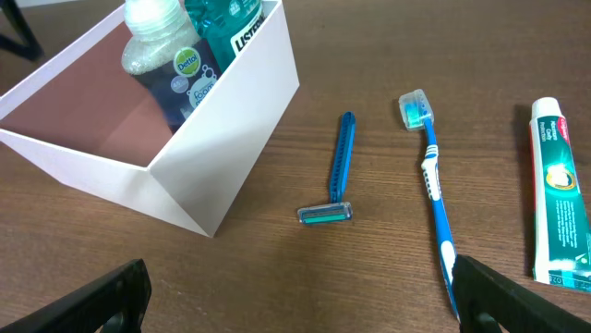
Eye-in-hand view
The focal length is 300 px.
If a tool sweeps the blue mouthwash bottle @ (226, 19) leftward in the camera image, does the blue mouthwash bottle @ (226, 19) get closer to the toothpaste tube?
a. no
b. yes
a
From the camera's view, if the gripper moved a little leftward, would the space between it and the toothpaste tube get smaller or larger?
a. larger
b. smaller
a
